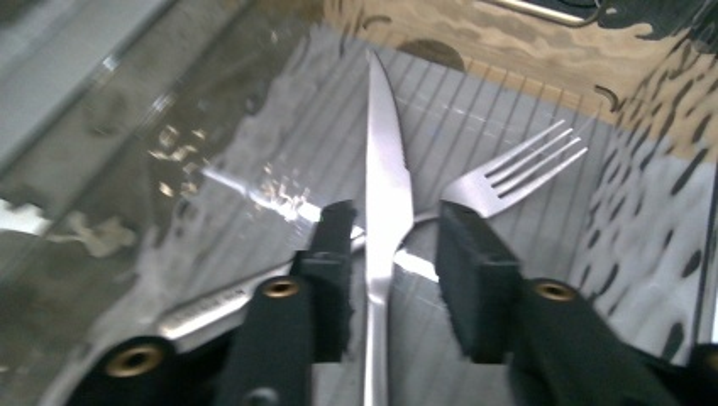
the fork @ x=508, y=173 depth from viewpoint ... 17.8 centimeters.
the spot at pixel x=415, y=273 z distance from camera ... 16.1 centimeters.
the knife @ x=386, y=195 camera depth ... 16.6 centimeters.
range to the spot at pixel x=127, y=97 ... 11.9 centimeters.
